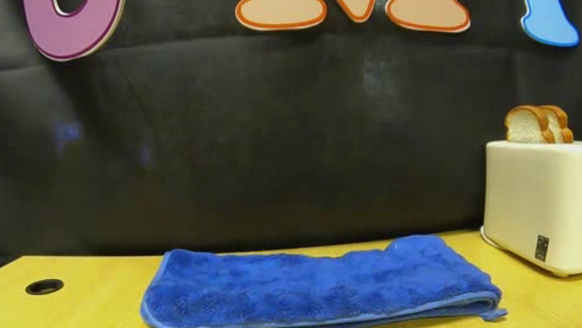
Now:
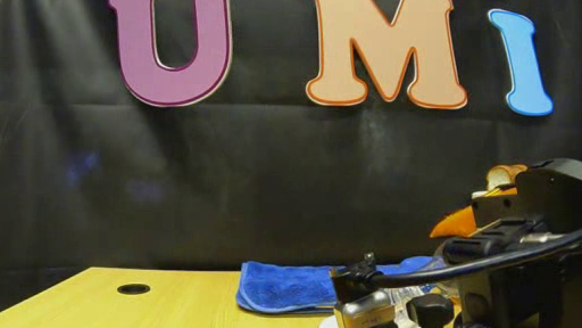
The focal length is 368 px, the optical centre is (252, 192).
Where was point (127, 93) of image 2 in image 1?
[35, 52]
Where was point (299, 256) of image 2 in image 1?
[256, 234]
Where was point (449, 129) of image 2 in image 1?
[449, 59]
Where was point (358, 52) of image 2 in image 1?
out of view
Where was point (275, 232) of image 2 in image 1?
[219, 207]
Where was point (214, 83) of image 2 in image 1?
[112, 17]
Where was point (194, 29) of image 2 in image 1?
out of view
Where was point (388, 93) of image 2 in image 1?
[357, 12]
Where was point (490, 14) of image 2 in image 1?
out of view
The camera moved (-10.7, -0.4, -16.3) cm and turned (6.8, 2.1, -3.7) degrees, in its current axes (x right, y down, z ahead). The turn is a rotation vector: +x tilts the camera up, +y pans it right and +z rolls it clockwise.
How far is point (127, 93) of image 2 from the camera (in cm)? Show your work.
Match in image 1: (35, 52)
Lens distortion: too large to triangulate
Depth ≈ 63.0 cm
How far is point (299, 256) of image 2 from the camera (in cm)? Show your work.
Match in image 1: (256, 234)
Lens distortion: too large to triangulate
Depth ≈ 65.8 cm
